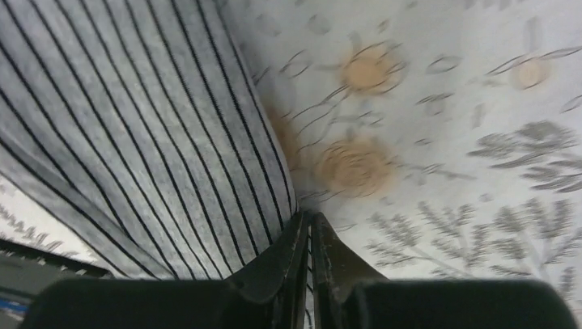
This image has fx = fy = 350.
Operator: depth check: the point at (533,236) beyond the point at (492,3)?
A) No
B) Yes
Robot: B) Yes
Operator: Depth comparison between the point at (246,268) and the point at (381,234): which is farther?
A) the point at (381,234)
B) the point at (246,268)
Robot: A) the point at (381,234)
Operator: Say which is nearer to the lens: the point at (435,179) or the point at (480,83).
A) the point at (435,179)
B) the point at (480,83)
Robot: B) the point at (480,83)
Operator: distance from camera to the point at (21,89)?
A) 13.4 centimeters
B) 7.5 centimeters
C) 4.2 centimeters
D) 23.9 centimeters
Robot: A) 13.4 centimeters
